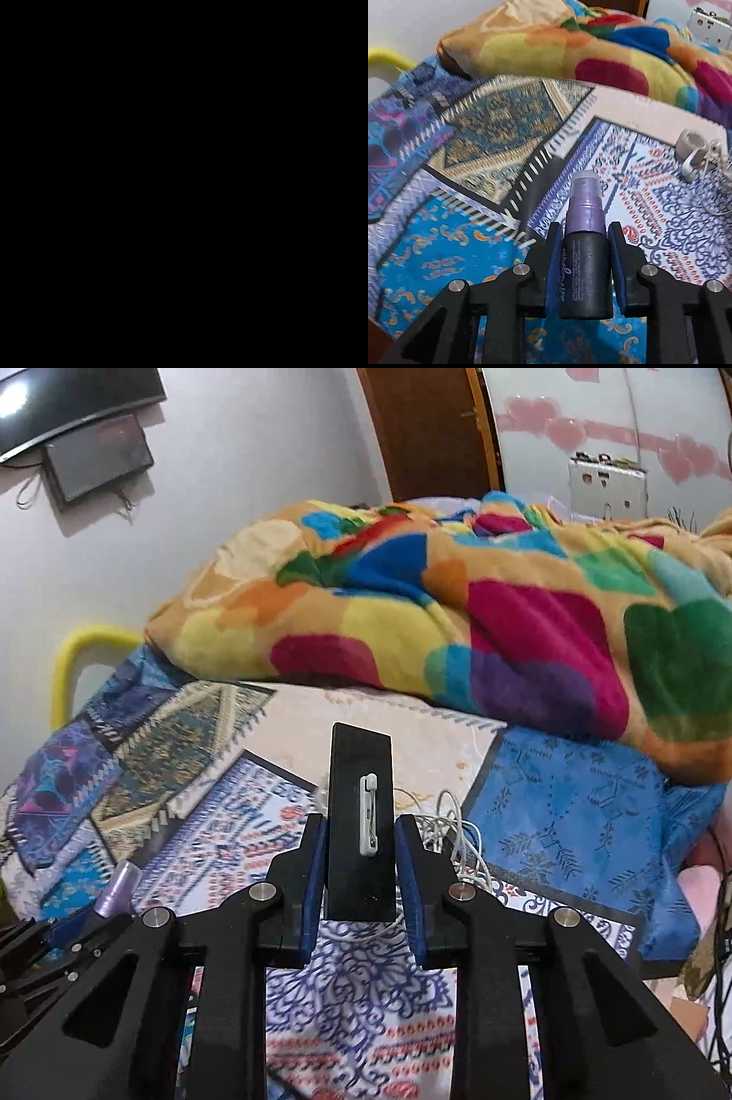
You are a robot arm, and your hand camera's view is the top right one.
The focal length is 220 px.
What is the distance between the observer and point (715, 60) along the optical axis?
0.962 feet

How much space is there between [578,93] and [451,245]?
26.7cm

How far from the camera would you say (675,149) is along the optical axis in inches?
8.95

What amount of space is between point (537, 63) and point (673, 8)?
1818 mm

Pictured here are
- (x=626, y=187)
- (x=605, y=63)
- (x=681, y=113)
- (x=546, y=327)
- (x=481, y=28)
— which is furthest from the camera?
(x=481, y=28)

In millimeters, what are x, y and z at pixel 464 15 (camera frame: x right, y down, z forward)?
(-616, -1054, 1021)

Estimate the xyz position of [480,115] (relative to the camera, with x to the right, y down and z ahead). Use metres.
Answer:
(-0.101, -0.093, 0.288)

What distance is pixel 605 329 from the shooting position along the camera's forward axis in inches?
4.95

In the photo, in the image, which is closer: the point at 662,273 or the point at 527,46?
the point at 662,273

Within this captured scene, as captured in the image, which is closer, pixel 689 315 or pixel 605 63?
pixel 689 315

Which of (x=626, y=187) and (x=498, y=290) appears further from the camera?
(x=626, y=187)

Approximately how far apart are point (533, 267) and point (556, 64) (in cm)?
37.0

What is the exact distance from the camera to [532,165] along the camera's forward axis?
0.728ft

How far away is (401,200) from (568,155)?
196 millimetres

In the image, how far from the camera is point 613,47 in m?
0.340

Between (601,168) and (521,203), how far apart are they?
8.7 centimetres

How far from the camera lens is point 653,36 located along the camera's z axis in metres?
0.353

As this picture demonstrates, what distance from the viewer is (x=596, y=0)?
6.063 feet

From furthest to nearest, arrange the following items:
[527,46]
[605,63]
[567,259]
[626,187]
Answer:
[527,46] → [605,63] → [626,187] → [567,259]

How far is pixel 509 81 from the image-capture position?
0.350 metres

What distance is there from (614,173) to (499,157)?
0.123 meters

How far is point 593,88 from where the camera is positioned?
316 millimetres

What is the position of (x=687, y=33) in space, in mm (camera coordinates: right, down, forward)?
(583, -671, 649)
